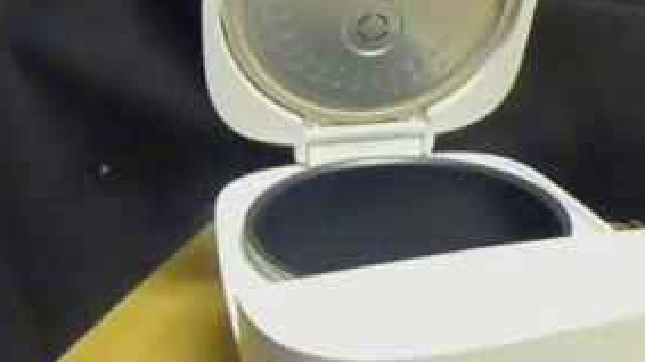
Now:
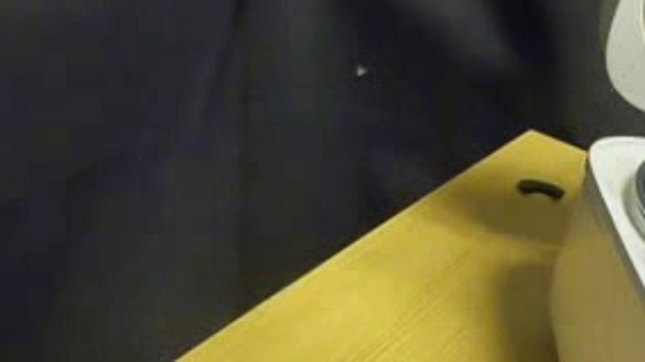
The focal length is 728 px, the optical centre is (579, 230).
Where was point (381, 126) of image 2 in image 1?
[132, 213]
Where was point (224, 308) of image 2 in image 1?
out of view
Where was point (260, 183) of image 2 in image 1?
[47, 293]
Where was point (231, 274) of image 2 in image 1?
out of view
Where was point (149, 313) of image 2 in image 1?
out of view
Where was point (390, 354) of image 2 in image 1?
out of view
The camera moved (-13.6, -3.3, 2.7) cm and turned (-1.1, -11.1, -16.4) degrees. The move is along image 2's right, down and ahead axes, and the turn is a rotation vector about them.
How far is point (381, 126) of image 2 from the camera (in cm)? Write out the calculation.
Match in image 1: (132, 213)
Lens distortion: too large to triangulate
Depth by eye ≈ 90.7 cm
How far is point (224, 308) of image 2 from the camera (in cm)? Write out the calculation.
Match in image 1: out of view, so can't triangulate
Depth by eye ≈ 96.8 cm
